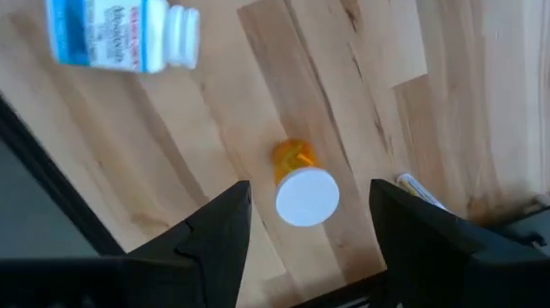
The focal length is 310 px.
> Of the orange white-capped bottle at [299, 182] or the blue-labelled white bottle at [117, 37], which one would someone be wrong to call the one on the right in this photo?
The blue-labelled white bottle
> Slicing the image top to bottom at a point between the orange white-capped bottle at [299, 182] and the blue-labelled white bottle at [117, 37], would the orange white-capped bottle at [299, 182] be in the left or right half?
Right
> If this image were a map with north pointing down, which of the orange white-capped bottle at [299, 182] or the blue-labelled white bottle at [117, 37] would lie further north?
The orange white-capped bottle
